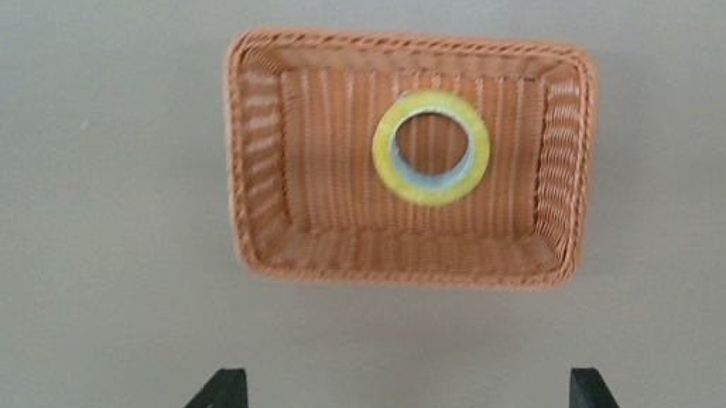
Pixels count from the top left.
quick check: the brown basket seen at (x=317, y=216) left or right of the tool tip
Answer:
left
Distance from the jaw tips to the brown basket along the approach axis?
Answer:
roughly 43 centimeters
